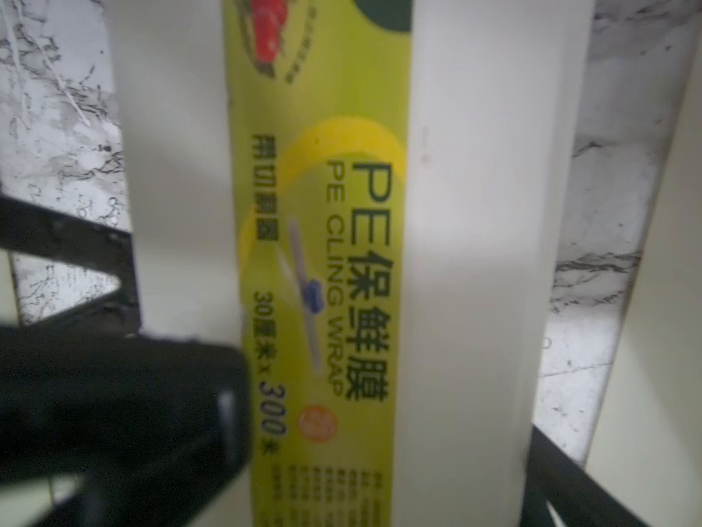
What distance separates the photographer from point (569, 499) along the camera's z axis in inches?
2.49

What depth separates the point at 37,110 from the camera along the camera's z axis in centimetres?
15.8

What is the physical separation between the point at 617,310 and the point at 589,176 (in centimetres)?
5.7

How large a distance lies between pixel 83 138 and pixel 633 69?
25.3 cm

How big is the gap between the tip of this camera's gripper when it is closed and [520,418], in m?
0.05

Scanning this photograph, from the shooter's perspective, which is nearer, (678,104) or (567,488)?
(567,488)

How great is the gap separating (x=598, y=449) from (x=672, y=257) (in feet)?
0.29

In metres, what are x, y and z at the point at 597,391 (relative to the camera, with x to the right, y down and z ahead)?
(0.117, 0.056, 0.136)

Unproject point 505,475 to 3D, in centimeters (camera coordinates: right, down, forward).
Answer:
(3.5, 4.4, 6.6)

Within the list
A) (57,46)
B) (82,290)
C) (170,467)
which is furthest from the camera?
(82,290)

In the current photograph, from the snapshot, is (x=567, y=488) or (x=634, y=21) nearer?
(x=567, y=488)

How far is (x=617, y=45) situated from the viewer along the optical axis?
0.357 feet

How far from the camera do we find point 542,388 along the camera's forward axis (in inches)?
5.53

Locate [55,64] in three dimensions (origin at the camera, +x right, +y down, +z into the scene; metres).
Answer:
(-0.149, -0.093, 0.152)

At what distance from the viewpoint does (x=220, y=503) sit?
0.07 m

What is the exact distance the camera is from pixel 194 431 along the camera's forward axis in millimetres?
59

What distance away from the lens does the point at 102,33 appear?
0.475ft

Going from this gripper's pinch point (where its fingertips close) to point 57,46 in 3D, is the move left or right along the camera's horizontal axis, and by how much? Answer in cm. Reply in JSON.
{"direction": "left", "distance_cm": 15.0}

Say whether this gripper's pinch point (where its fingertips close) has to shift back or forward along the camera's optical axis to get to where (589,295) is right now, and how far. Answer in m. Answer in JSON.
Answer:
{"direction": "forward", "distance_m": 0.033}

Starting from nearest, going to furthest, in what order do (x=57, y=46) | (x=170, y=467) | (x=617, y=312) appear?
(x=170, y=467) < (x=617, y=312) < (x=57, y=46)

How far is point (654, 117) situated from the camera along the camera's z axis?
11.1 cm

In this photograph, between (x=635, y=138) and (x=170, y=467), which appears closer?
(x=170, y=467)

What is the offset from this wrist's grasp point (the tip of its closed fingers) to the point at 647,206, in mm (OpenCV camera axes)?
(119, -71, 21)

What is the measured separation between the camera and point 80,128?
0.16 m

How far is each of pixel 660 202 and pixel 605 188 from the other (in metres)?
0.02

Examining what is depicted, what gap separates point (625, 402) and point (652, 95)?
0.12 m
